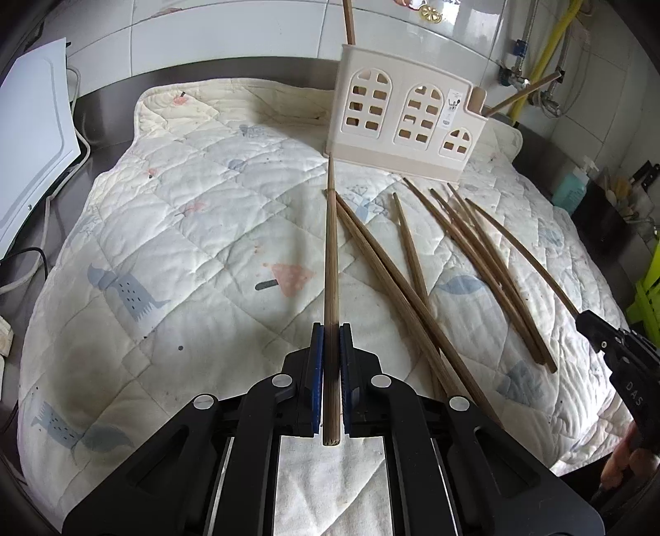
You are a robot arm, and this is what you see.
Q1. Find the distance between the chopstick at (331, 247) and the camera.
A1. 165 millimeters

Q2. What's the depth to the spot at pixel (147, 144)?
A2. 269 millimeters

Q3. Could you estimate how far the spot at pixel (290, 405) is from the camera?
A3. 73 millimeters

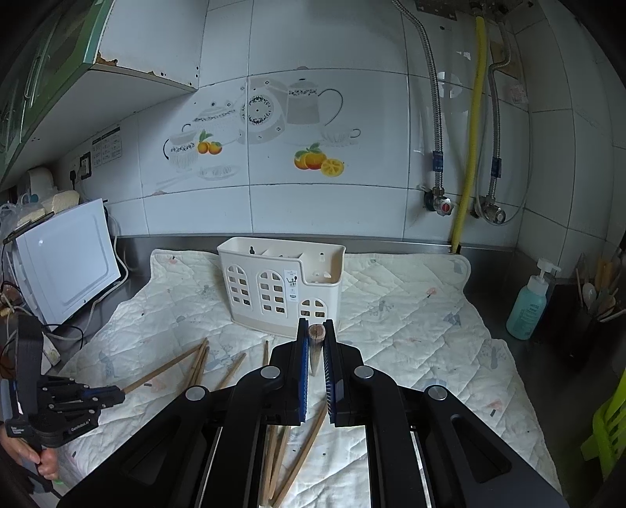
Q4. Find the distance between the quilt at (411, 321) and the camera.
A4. 409 millimeters

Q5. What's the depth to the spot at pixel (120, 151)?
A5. 464 millimeters

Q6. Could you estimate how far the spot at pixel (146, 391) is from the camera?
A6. 249 millimeters

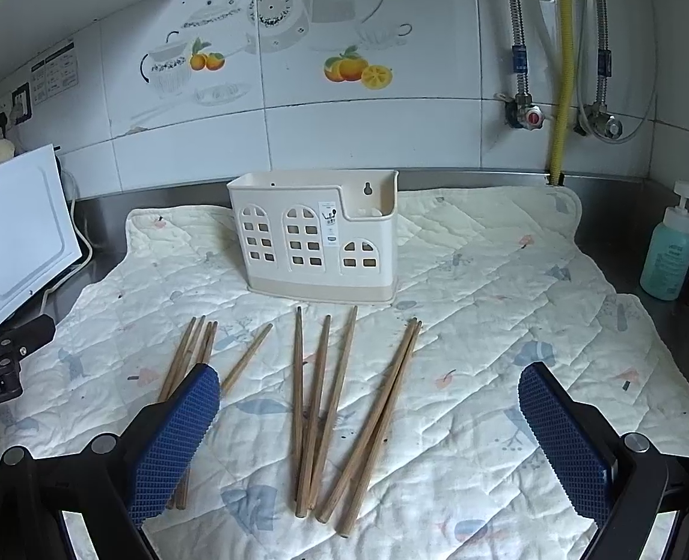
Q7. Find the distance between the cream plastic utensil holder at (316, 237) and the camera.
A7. 403 millimeters

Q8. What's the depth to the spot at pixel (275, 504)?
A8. 220 millimeters

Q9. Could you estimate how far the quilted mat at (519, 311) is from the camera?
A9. 384 millimeters

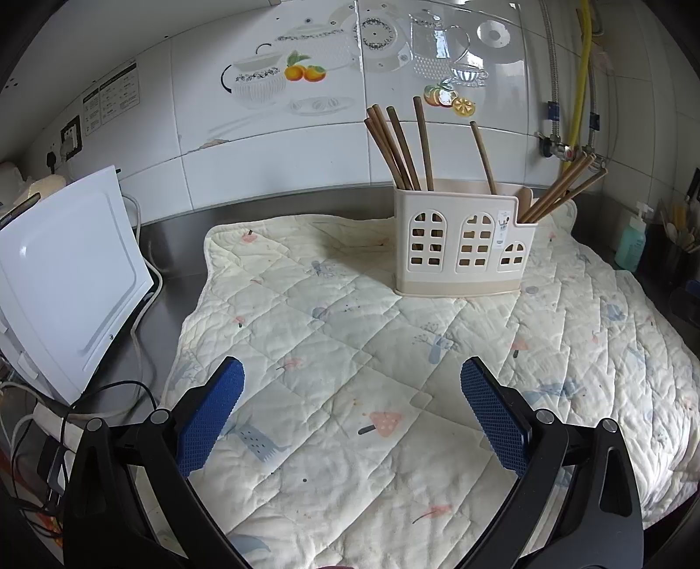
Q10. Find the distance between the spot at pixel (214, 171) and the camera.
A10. 396 millimeters

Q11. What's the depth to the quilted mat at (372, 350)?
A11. 278 millimeters

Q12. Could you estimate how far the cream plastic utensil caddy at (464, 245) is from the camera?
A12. 304 millimeters

